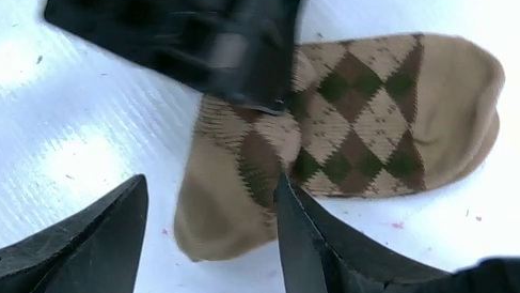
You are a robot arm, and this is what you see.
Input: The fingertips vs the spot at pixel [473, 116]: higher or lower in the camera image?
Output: lower
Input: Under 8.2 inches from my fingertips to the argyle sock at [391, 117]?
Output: yes
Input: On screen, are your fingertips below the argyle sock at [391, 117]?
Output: yes
